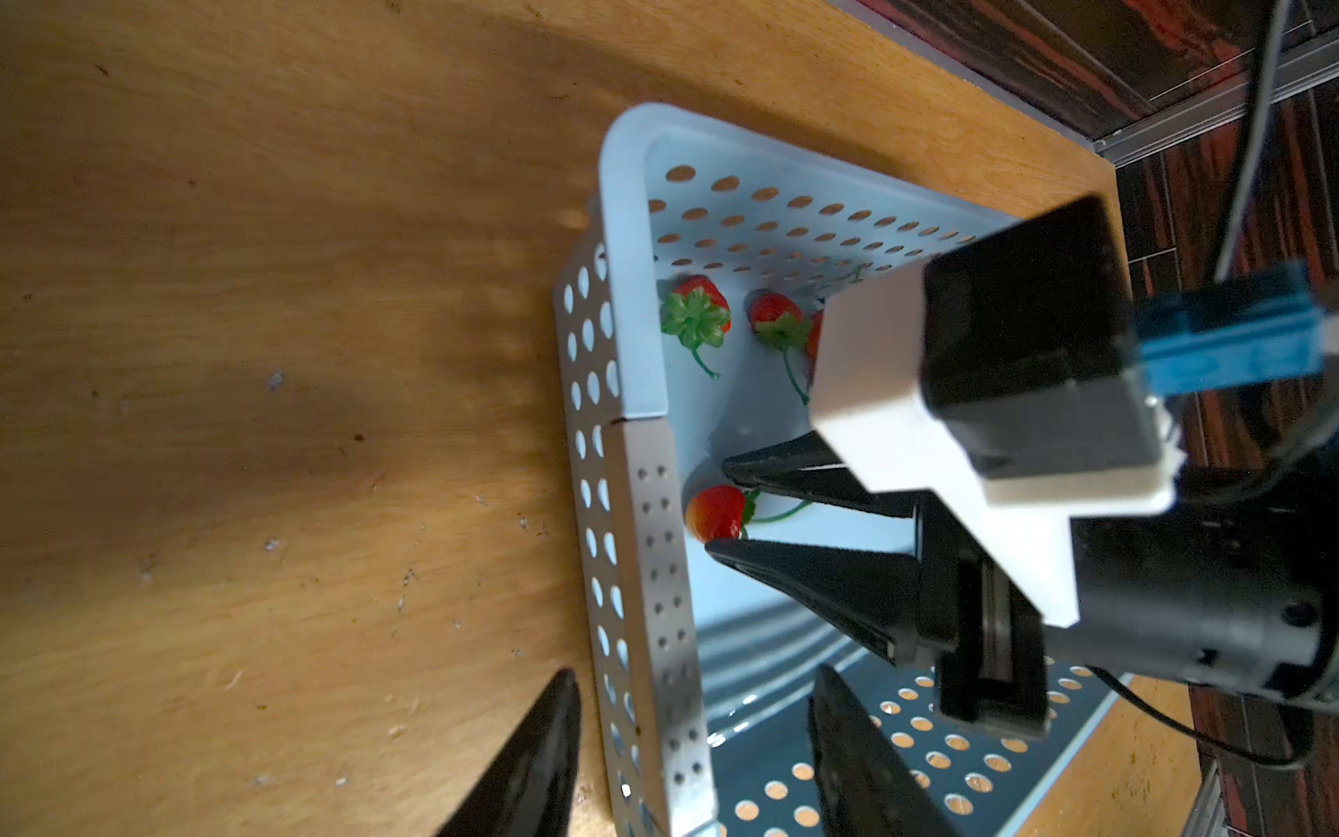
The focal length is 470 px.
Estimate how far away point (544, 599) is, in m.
0.163
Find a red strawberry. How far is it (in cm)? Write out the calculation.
Position in the image: (694, 315)
Edges: (684, 346), (726, 301)
Size in pixels = sqrt((726 - 684)**2 + (346 - 301)**2) = 62 px
Physical size ~ 2.5 cm
Distance = focal length * physical size / size in pixels = 470 * 2.5 / 62 = 19.0 cm
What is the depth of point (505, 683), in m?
0.154
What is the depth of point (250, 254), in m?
0.128
